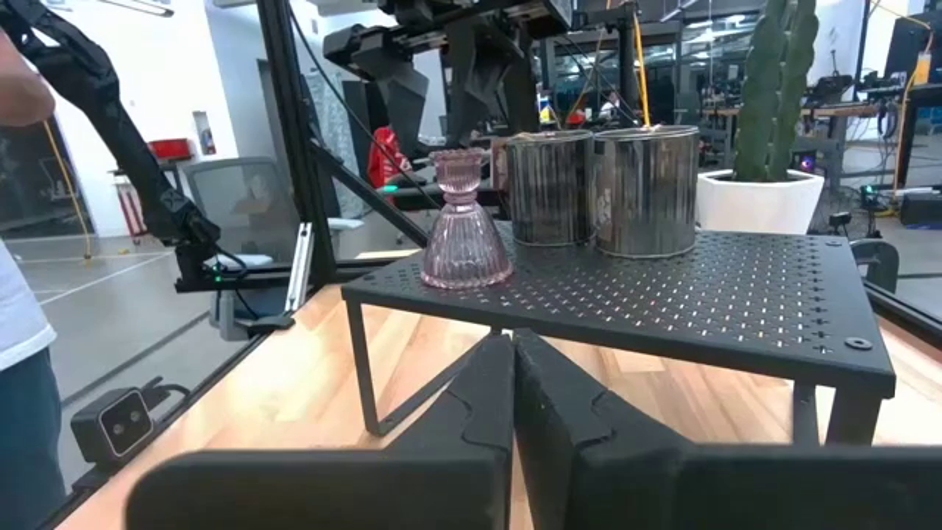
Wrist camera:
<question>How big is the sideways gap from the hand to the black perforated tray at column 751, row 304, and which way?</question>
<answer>right: 14.6 centimetres</answer>
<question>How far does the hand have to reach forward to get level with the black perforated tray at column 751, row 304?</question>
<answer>14.3 centimetres</answer>
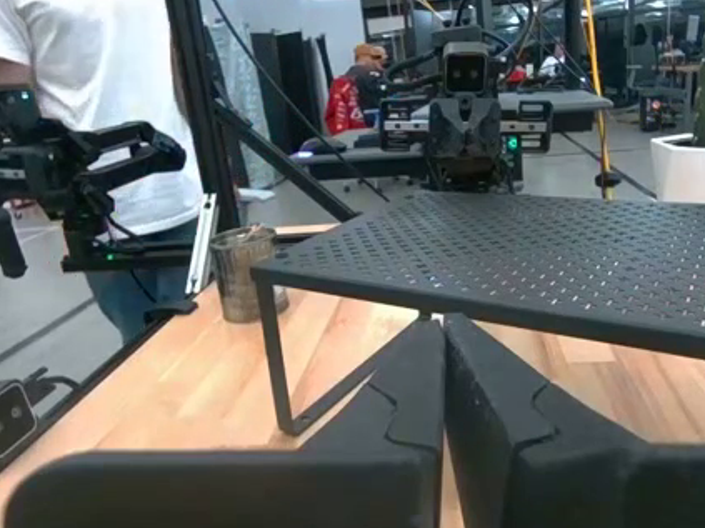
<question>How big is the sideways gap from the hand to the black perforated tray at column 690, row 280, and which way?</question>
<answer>right: 13.9 centimetres</answer>
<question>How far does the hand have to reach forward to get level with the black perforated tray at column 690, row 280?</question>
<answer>15.2 centimetres</answer>
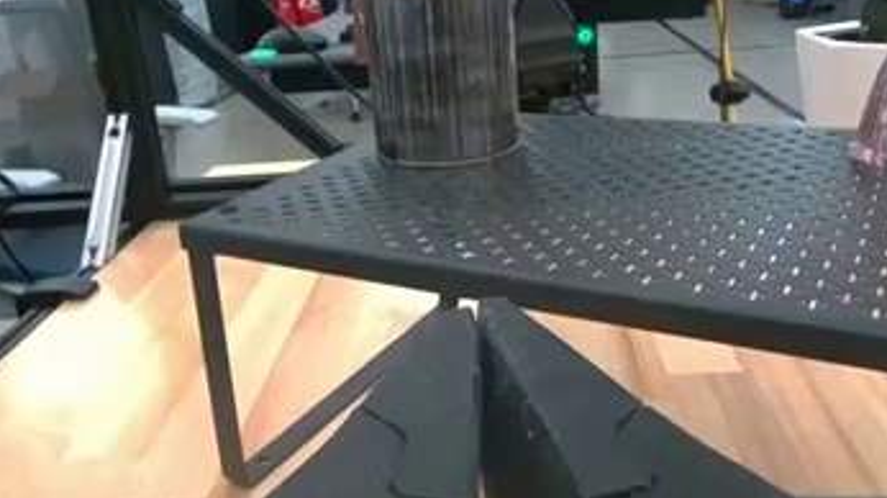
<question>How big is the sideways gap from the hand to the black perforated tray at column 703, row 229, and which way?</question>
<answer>right: 9.9 centimetres</answer>
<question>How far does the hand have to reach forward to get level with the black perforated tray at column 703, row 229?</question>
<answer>18.1 centimetres</answer>
